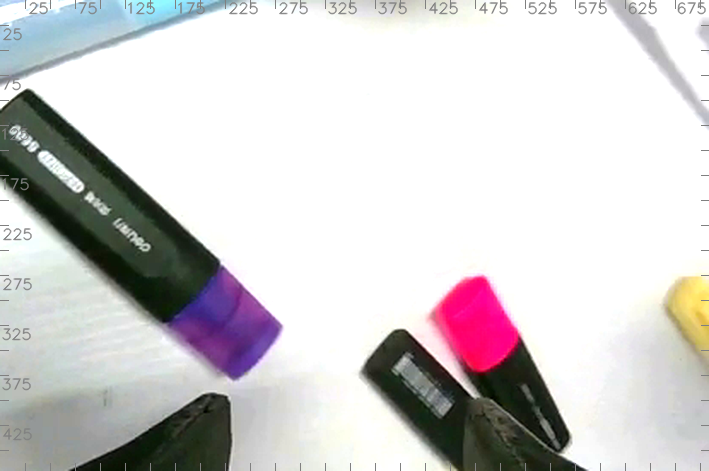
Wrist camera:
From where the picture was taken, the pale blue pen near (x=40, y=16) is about 0.173 m away.
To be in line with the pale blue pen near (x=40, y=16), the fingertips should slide 0.081 m left.
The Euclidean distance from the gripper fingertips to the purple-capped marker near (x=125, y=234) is 0.094 m.
